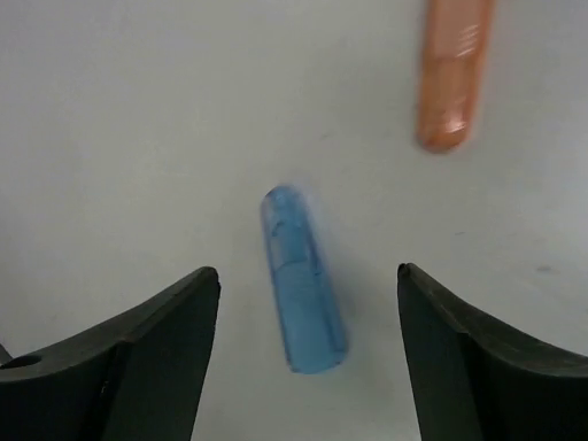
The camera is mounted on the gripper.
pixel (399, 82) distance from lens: 200 mm
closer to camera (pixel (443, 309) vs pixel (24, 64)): Pixel (443, 309)
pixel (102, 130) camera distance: 269 mm
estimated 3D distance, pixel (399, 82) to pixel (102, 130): 172 mm
